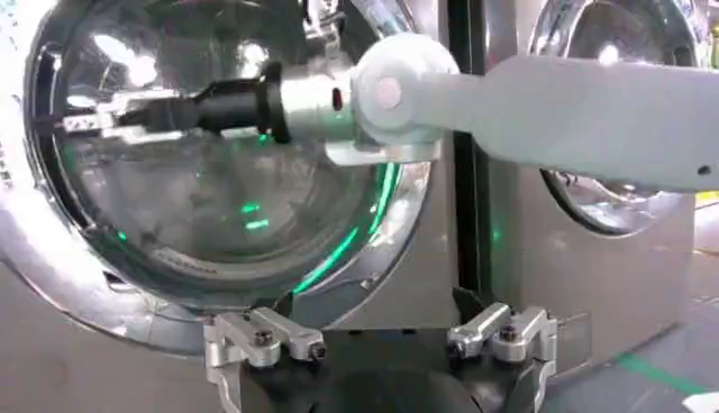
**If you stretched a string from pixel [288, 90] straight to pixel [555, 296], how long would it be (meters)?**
About 0.446 meters.

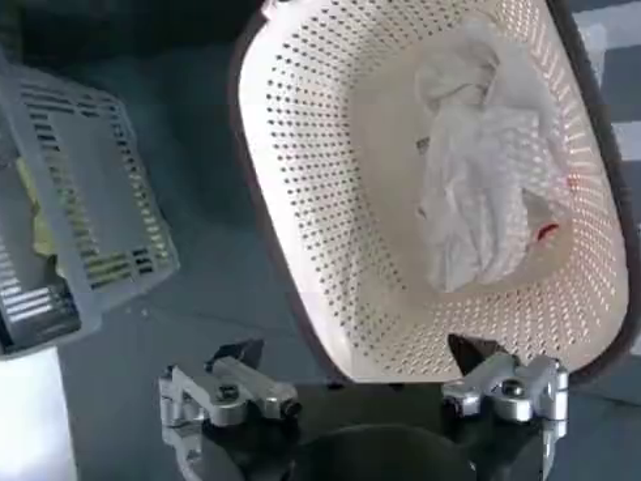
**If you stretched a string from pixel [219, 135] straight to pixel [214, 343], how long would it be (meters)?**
About 0.287 meters.

